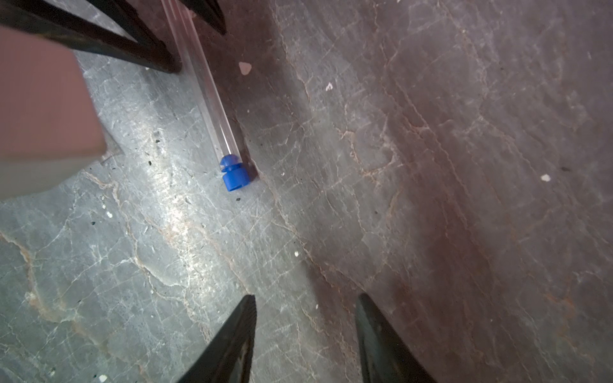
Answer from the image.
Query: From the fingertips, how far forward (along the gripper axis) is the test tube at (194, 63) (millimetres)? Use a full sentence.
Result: The fingertips would draw even with the test tube at (194, 63) after a forward move of 103 mm.
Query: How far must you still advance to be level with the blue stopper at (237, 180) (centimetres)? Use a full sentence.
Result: Measured along the approach axis, the fingertips are short of the blue stopper at (237, 180) by 6.3 cm.
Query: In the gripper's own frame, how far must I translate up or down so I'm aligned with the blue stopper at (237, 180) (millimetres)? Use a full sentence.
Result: The up/down move of the end effector in its own frame that lines it up with the blue stopper at (237, 180) is 31 mm up.
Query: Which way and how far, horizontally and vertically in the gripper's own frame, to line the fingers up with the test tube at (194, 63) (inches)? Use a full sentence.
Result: To line the gripper up with the test tube at (194, 63) in its own frame, it should move 3.0 in to the left and 3.7 in up.
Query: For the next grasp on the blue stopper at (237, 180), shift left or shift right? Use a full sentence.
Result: Compared with the jaws, the blue stopper at (237, 180) is off to the left.
